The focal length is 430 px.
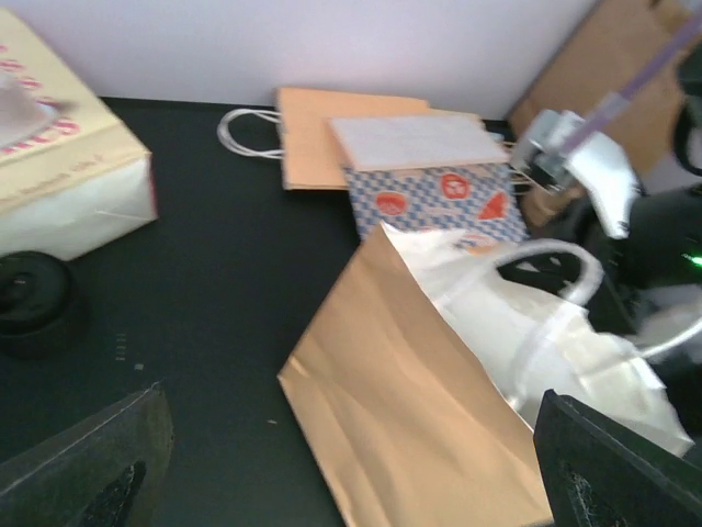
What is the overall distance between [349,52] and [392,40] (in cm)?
7.2

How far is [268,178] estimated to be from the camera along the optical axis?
0.628m

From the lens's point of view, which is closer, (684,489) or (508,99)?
(684,489)

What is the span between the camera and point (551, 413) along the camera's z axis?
88 millimetres

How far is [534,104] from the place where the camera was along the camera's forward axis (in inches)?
33.49

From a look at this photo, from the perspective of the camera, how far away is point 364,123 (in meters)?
0.689

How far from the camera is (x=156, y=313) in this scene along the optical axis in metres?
0.481

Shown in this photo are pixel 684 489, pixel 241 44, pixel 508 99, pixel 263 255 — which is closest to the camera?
pixel 684 489

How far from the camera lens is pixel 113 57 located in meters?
0.591

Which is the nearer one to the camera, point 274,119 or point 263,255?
point 263,255

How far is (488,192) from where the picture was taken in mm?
691

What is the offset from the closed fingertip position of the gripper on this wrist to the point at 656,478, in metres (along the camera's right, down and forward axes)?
(0.041, -0.004, -0.037)

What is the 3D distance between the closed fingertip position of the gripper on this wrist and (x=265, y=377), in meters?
0.411

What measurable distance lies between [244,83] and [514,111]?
1.848 feet

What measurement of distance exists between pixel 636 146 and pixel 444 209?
33.8cm

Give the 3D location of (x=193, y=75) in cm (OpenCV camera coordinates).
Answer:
(-24.2, -28.8, 64.6)

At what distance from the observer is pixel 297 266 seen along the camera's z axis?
569 millimetres

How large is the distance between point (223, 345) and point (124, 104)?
0.398m

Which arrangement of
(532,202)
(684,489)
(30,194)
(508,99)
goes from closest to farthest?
(684,489), (30,194), (532,202), (508,99)

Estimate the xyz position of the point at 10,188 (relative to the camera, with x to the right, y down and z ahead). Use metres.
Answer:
(-0.311, -0.070, 0.385)

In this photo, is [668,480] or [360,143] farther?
[360,143]

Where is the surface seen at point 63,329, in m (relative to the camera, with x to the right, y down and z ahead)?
(-0.275, 0.061, 0.402)

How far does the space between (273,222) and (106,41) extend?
12.90 inches

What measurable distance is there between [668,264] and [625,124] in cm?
54.8

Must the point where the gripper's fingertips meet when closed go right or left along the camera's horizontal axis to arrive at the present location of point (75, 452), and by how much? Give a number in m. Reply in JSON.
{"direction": "left", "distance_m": 0.042}

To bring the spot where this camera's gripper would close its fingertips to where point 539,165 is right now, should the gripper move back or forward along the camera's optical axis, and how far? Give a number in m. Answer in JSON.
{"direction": "forward", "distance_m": 0.149}

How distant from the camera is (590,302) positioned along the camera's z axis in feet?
0.842
